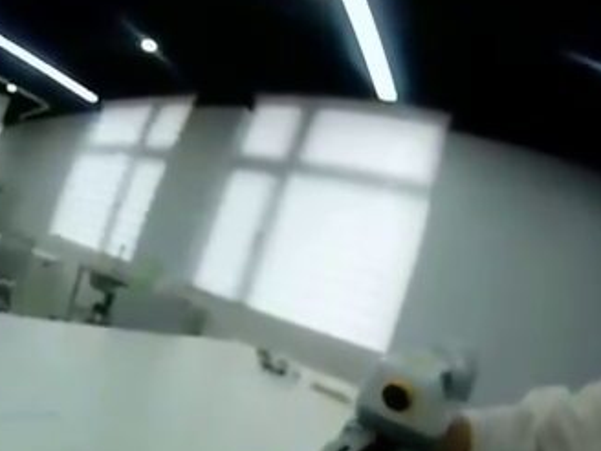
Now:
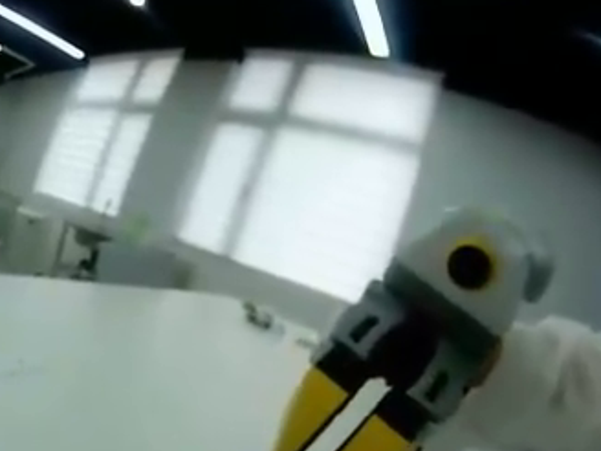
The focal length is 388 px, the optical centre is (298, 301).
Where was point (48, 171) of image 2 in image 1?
[62, 214]
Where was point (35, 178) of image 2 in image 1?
[50, 221]
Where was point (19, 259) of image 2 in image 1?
[33, 301]
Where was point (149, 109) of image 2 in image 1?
[162, 154]
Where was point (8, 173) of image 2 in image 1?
[23, 214]
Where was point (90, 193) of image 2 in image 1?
[104, 237]
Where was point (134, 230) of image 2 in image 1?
[148, 275]
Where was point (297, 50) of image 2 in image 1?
[306, 96]
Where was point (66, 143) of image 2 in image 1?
[81, 187]
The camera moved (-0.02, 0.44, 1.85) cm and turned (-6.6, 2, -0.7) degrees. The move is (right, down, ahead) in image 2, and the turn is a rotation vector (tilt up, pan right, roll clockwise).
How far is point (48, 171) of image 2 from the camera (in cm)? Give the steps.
Match in image 1: (62, 214)
Lens distortion: too large to triangulate
Depth by eye: about 326.3 cm
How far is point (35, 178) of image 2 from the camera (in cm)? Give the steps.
Match in image 1: (50, 221)
Lens distortion: too large to triangulate
Depth by eye: about 332.7 cm
